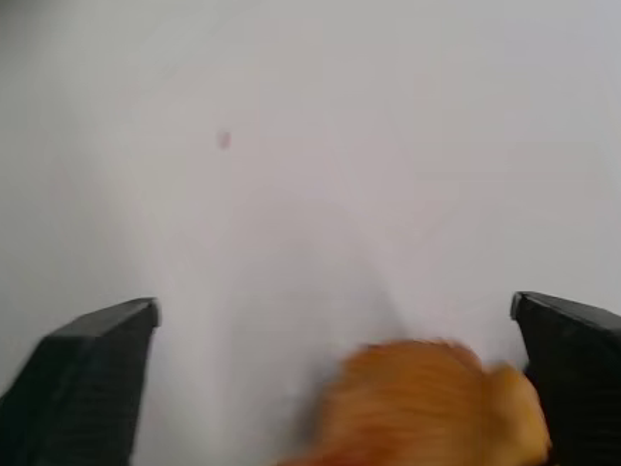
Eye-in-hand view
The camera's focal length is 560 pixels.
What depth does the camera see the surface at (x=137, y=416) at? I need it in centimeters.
Approximately 9.1 centimeters.
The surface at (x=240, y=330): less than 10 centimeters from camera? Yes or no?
No.
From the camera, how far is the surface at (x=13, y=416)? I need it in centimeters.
Approximately 6.1 centimeters.
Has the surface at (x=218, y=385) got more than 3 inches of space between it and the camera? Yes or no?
Yes.
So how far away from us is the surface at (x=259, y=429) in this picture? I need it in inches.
Approximately 5.1 inches.
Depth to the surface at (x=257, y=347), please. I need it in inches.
Approximately 5.5 inches.
